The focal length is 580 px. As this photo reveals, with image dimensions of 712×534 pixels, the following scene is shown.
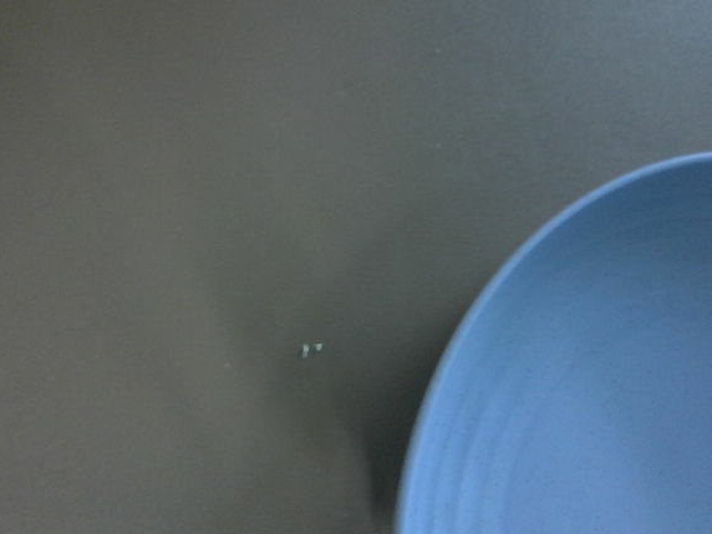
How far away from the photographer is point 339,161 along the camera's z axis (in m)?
0.172

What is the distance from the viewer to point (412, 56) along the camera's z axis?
17.7cm

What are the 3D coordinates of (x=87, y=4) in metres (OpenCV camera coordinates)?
(-0.075, -0.073, 0.160)

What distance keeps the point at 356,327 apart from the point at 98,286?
0.240 feet

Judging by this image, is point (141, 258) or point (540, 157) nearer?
point (141, 258)

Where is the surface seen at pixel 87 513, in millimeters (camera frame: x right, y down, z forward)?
(-73, 67, 157)

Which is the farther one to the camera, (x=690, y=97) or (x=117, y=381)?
(x=690, y=97)

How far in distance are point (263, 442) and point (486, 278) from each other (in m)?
0.083

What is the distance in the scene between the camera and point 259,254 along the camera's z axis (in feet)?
0.549

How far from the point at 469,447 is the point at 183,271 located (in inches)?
3.76

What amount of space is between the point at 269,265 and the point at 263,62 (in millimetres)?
59

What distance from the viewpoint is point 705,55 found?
0.646 feet

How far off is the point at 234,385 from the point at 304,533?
0.156 feet

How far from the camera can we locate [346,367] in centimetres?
17.1

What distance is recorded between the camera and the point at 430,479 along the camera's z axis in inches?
6.38

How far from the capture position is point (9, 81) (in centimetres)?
15.6

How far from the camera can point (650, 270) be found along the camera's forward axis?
0.585ft

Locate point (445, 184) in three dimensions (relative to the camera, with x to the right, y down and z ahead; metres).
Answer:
(0.027, -0.025, 0.178)

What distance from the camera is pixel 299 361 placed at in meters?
0.169

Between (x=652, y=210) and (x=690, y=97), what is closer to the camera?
(x=652, y=210)

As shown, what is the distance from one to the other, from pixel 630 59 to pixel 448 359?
0.387 feet
